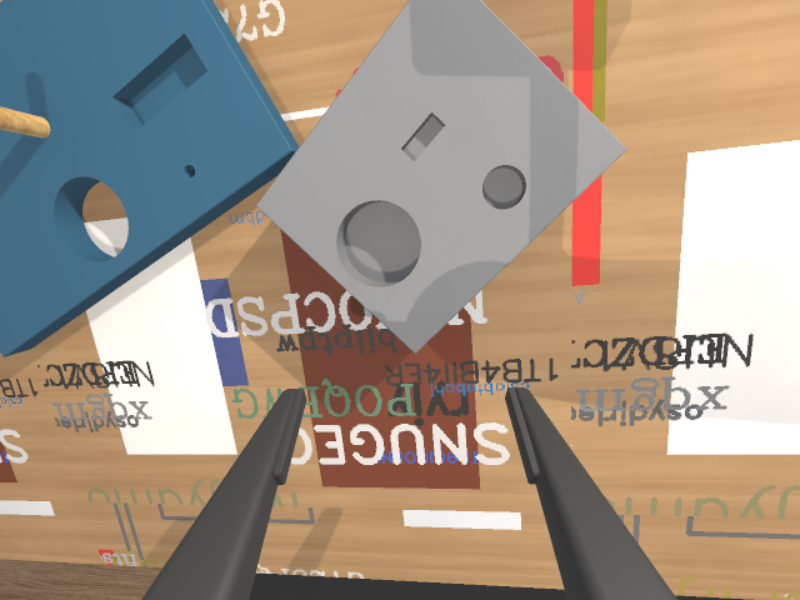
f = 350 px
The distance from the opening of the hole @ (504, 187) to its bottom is 0.7 cm.
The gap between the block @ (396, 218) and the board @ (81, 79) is 0.9 cm.
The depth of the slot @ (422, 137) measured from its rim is 0.5 cm.
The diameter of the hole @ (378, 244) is 3.4 cm.
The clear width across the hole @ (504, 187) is 1.6 cm.
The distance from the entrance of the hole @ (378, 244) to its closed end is 1.2 cm.
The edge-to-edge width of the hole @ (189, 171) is 0.6 cm.
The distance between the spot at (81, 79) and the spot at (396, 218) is 15.6 cm.
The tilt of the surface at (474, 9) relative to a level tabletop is 0°.
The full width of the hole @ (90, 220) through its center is 4.1 cm.
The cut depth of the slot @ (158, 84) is 0.8 cm.
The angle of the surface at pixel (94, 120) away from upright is 90°.
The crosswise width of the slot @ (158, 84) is 1.7 cm.
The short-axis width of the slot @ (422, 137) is 0.7 cm.
